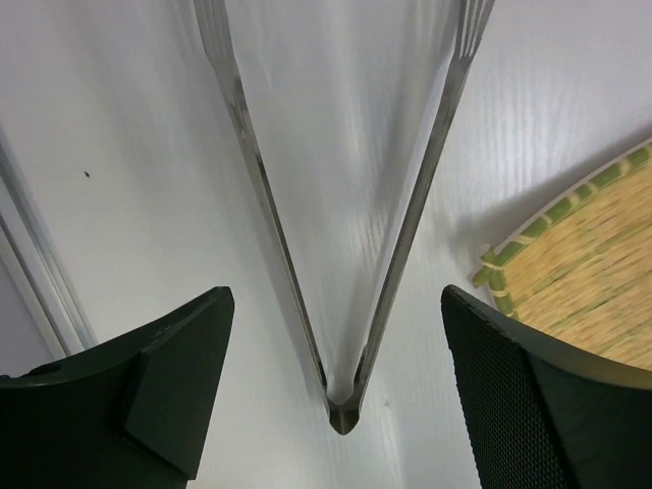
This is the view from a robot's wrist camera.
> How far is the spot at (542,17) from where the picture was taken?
18.4 cm
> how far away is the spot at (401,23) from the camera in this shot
18.3 cm
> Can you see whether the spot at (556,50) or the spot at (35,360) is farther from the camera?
The spot at (35,360)
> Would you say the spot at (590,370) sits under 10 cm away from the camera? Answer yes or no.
Yes
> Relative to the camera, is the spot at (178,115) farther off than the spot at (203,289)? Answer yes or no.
No
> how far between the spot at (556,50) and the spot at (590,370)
17.5 cm
